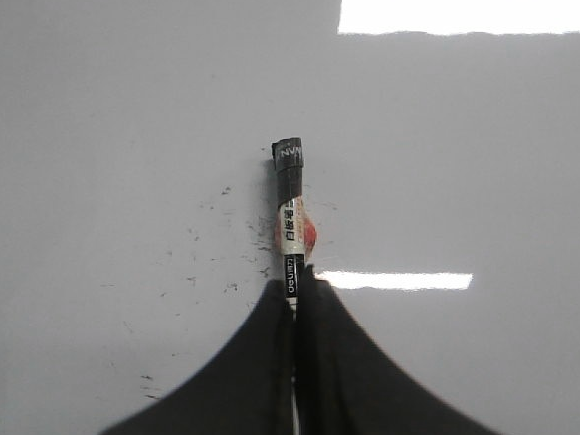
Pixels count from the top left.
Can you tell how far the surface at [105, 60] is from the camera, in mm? 366
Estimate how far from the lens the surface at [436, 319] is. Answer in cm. 34.1
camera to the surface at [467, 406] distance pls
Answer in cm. 33.1
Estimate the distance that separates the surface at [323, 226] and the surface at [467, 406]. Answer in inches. 6.1
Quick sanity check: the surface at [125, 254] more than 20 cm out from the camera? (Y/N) Y
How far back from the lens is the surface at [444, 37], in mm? 377
